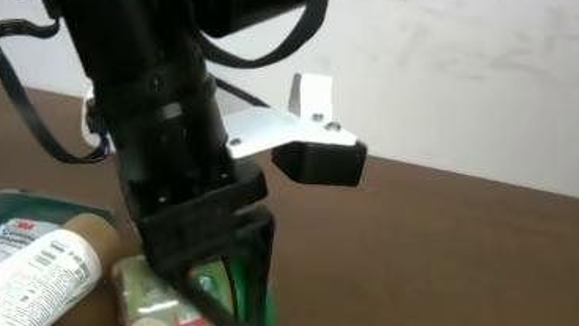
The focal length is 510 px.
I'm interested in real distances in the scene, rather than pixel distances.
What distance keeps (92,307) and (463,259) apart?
0.310 meters

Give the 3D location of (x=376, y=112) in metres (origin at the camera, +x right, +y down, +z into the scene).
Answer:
(0.101, -0.059, 0.614)

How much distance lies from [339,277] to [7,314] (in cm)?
23.8

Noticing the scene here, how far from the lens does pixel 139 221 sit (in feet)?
0.766

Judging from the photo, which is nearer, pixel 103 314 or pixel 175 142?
pixel 175 142

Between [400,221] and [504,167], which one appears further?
[504,167]

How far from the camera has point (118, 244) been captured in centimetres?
35.9

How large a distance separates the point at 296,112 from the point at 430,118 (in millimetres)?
352

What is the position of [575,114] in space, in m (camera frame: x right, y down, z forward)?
(0.306, -0.052, 0.574)

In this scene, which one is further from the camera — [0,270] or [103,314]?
[103,314]

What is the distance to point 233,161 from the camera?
25.8cm

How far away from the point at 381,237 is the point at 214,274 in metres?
0.235

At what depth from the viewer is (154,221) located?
0.755ft

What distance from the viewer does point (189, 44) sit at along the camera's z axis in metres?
0.245

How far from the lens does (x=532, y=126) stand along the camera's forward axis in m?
0.587

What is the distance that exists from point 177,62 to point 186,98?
0.056 feet

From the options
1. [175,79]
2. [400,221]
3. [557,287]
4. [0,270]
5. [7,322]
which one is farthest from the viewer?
[400,221]

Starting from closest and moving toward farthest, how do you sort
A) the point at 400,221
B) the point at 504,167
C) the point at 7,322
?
the point at 7,322 → the point at 400,221 → the point at 504,167

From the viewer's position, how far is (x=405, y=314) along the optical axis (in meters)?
0.378

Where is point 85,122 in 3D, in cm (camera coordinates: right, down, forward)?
(-23.5, -4.7, 57.3)

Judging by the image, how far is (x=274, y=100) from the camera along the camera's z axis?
24.85 inches

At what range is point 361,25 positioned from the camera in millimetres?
580

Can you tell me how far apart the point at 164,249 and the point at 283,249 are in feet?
0.674
